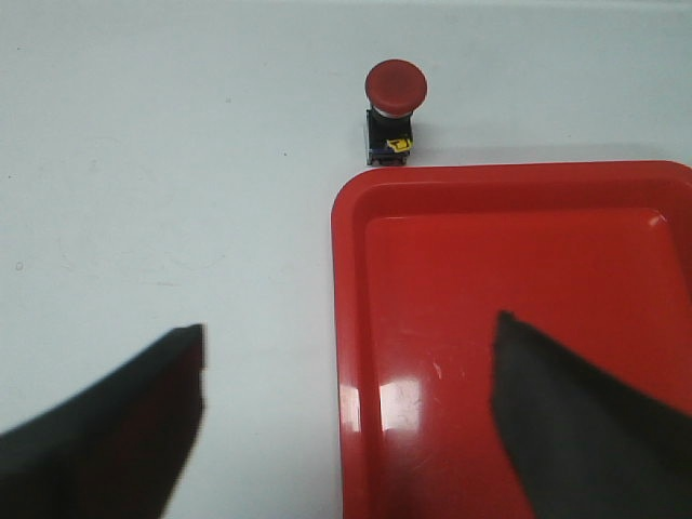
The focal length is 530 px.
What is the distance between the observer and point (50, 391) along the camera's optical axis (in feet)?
1.078

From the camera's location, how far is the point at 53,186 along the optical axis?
0.379m

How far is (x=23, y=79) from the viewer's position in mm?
410

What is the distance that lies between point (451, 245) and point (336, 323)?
0.343 feet

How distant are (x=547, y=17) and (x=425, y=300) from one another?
10.70 inches

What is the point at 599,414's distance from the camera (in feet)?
0.260

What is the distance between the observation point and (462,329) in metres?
0.351

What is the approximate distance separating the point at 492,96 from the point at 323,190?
6.17 inches

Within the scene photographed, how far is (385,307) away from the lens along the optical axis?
0.355 meters

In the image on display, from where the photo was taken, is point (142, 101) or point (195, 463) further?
point (142, 101)

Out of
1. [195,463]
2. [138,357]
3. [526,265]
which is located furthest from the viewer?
[526,265]

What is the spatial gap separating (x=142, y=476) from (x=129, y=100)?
0.378 m

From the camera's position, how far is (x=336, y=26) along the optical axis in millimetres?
441

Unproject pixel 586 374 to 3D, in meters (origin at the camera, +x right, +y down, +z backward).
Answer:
(0.039, 0.023, -0.088)

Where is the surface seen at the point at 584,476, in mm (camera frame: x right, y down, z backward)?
(36, 37, -82)

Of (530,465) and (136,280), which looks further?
(136,280)

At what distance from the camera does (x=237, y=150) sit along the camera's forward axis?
39.5cm

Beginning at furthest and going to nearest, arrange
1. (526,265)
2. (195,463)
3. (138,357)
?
1. (526,265)
2. (195,463)
3. (138,357)

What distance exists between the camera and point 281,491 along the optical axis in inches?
12.34

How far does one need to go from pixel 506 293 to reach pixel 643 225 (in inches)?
4.59

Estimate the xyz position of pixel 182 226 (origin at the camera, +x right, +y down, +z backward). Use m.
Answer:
(-0.115, -0.006, -0.372)

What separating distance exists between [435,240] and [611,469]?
299 millimetres

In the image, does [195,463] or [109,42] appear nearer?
[195,463]
